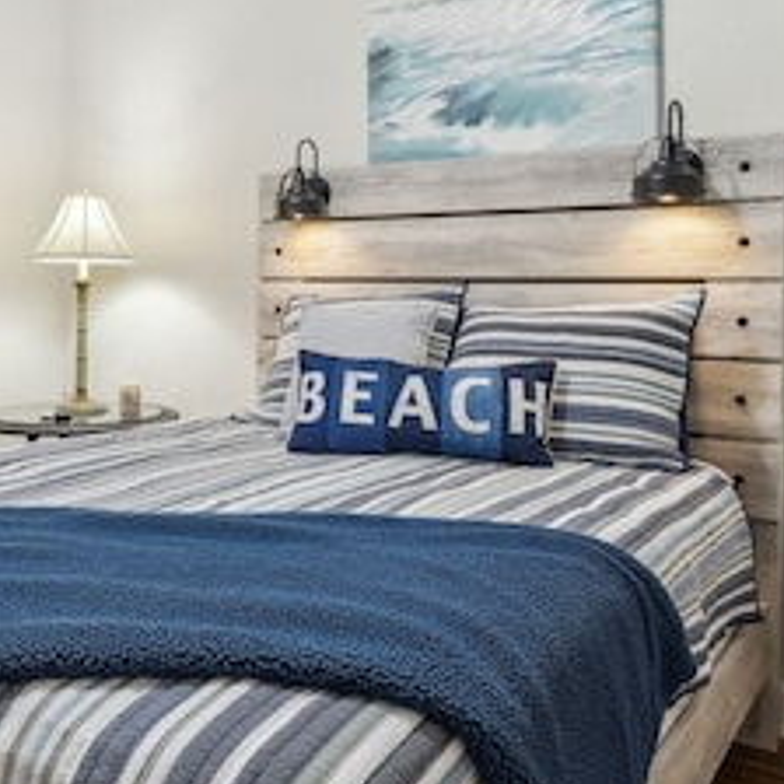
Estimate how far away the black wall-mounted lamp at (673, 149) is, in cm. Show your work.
Opposite edges: (670, 99), (670, 205)
Physical size ≈ 25.8 cm
Size in the image = 205 − 99 = 106 px
Focal length ≈ 990 px
Depth = focal length × physical size / size in the image = 990 × 25.8 / 106 = 241.0 cm
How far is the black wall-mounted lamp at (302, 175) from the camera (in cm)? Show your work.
Opposite edges: (302, 137), (302, 220)
Physical size ≈ 26.0 cm
Size in the image = 220 − 137 = 83 px
Depth = focal length × physical size / size in the image = 990 × 26.0 / 83 = 310.1 cm
